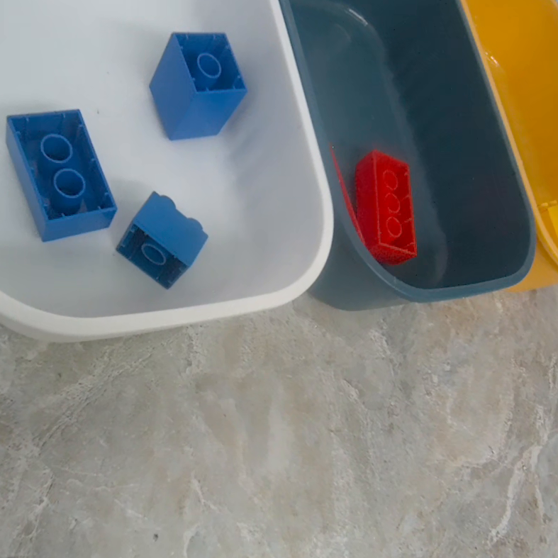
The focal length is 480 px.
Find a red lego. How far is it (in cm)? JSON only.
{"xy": [383, 173], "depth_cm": 31.1}
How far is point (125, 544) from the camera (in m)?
0.21
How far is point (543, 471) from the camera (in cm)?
35.3
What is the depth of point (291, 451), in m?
0.26
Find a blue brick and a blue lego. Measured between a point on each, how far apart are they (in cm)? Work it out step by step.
Blue brick: at (161, 244), depth: about 21.4 cm
Blue lego: at (198, 87), depth: about 24.2 cm
Difference across the image: about 7.9 cm
Depth difference = 24.2 - 21.4 = 2.8 cm
Straight-line distance = sqrt(difference across the image^2 + depth difference^2) = sqrt(7.9^2 + 2.8^2) = 8.4 cm
